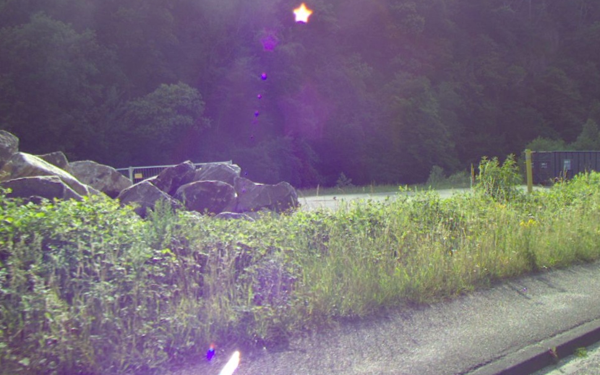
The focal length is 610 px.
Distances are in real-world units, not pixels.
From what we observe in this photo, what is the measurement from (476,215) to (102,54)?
247 feet

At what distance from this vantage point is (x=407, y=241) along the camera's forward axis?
6.92 metres

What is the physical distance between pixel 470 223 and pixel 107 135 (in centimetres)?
6611

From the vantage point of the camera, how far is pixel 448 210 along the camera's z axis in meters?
8.62

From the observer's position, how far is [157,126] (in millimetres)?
72397

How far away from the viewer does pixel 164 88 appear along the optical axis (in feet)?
247

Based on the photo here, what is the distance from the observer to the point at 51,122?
6577 cm

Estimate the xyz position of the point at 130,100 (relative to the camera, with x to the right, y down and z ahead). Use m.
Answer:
(-21.46, -10.50, 75.31)

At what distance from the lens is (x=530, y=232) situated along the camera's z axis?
7.79m

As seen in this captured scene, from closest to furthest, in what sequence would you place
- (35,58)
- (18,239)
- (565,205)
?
(18,239), (565,205), (35,58)

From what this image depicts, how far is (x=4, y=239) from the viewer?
14.8 feet

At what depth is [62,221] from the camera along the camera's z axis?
4.91 meters

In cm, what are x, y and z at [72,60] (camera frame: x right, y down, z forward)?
(-2652, -1416, 6858)

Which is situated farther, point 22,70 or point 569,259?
point 22,70

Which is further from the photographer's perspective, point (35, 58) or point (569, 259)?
point (35, 58)

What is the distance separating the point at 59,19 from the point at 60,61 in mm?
11559

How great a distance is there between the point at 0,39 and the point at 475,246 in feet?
235

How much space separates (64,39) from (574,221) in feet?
219

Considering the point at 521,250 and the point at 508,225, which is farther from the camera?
the point at 508,225

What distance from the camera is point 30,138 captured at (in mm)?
66288

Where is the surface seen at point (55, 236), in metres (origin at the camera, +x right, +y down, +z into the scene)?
(-1.96, 0.38, 4.78)

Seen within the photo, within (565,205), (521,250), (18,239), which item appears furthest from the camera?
(565,205)

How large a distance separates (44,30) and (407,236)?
68394mm
